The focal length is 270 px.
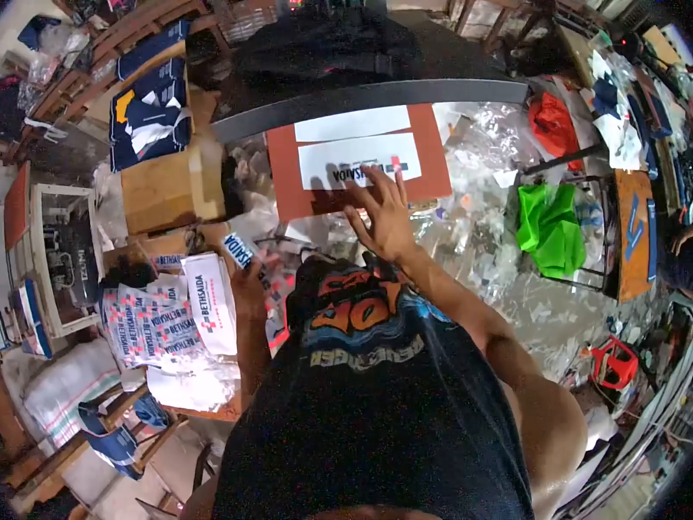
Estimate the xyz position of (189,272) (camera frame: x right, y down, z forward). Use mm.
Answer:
(-432, 38, 640)

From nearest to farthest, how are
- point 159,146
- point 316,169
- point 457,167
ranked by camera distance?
point 316,169
point 159,146
point 457,167

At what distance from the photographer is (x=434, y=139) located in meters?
0.53

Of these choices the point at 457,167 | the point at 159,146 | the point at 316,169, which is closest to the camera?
the point at 316,169

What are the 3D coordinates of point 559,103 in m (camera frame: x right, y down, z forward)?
(1.207, -0.851, 0.921)

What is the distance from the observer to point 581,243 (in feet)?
4.08

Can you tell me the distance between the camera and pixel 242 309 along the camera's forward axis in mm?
446

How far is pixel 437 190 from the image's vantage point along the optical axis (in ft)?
1.83

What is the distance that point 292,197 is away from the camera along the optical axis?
0.55 metres

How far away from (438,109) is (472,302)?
143.2 cm

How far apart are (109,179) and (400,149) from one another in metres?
2.08

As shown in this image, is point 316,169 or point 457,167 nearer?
point 316,169

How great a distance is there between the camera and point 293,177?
0.54 m

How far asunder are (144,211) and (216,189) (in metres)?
0.41

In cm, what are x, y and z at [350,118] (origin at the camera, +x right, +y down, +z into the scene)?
(1.2, -31.1, 52.8)

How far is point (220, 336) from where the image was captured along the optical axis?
63.1 cm

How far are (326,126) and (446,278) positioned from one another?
0.40m

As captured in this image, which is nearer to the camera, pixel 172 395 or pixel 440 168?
pixel 440 168

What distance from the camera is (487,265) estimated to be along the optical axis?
139.7 cm

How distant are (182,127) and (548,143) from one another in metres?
1.73

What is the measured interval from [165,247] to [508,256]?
1.67 metres

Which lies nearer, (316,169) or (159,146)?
(316,169)

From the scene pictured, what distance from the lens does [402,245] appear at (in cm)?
44.6
